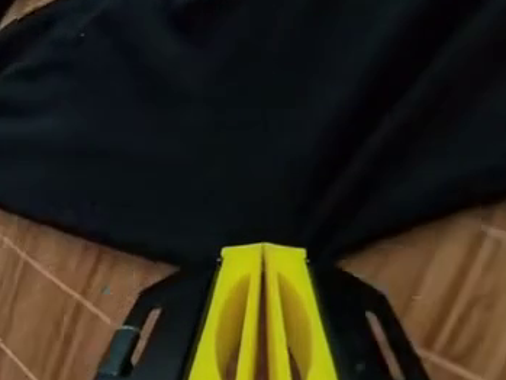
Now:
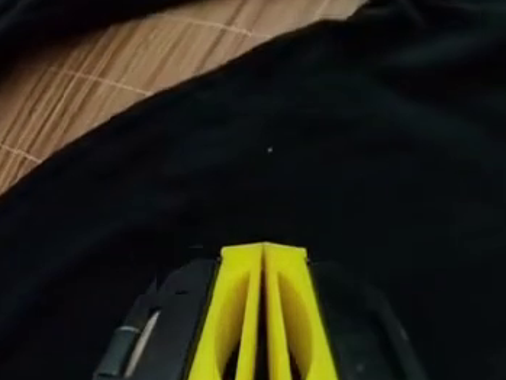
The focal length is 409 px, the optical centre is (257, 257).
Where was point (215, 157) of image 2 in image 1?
[134, 266]
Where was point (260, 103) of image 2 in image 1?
[170, 208]
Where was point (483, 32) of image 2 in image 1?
[416, 89]
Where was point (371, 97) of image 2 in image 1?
[275, 197]
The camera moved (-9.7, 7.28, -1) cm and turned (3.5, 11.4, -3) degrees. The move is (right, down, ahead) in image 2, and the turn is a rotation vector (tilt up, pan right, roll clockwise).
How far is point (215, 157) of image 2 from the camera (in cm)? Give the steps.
Match in image 1: (134, 266)
Lens distortion: small
Without the rotation = (134, 266) rotated by (-3.5, -11.4, 3) degrees = (37, 284)
Parallax in x = 37 - 215 = -178 px
Pixels from centre = 37 - 257 = -220 px
Depth = (focal length × move right - pixels from centre × move ahead) / parallax = (409 × (-9.7) - (-220) × (-1)) / (-178) = (-3967.3 - 220) / (-178) = -4187.3 / (-178) = 23.5 cm
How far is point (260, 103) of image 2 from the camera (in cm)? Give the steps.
Match in image 1: (170, 208)
Lens distortion: too large to triangulate
Estimated depth ≈ 23.3 cm
